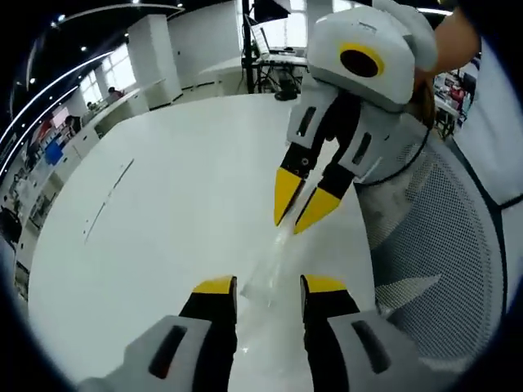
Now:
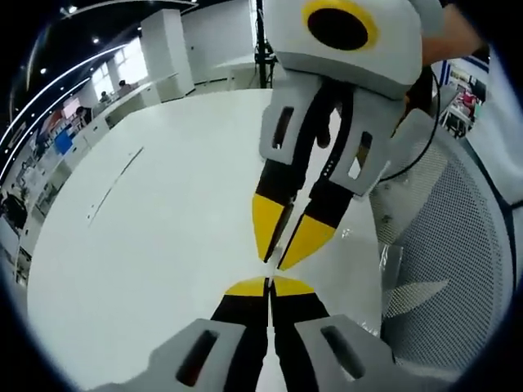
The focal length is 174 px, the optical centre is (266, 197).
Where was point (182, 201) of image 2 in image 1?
[181, 211]
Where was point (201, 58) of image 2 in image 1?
[188, 63]
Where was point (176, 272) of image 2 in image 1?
[181, 282]
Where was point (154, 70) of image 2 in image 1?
[142, 76]
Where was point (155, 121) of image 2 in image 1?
[146, 129]
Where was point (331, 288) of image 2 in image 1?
hidden
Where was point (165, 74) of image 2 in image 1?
[152, 80]
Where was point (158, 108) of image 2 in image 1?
[148, 116]
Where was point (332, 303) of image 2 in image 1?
hidden
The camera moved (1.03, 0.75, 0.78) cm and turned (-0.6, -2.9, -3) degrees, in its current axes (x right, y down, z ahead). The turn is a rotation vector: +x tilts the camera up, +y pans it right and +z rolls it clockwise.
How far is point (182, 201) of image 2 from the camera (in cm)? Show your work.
In image 1: (181, 211)
Lens distortion: too large to triangulate
Depth by eye ≈ 27.3 cm
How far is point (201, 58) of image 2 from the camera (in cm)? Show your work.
In image 1: (188, 63)
Lens distortion: too large to triangulate
Depth by eye ≈ 323.2 cm
